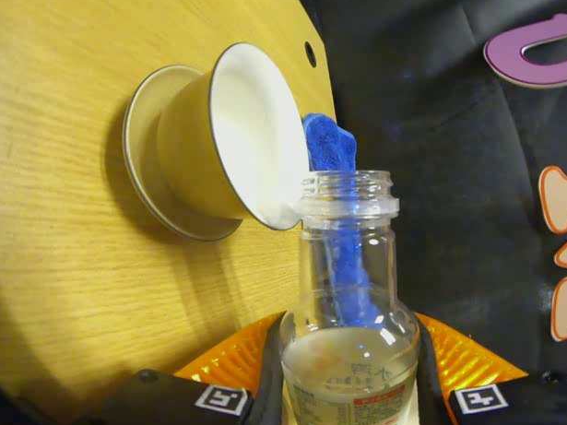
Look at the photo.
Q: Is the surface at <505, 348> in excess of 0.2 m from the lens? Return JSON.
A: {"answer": true}
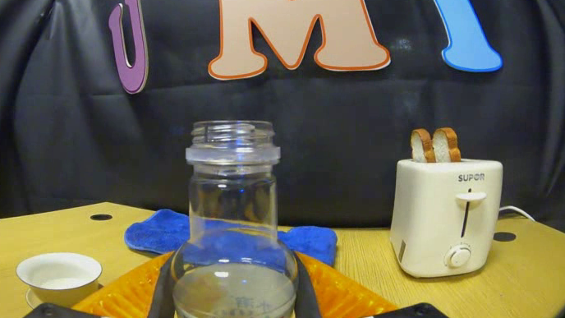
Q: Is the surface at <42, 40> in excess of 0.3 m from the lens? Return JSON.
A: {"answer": true}
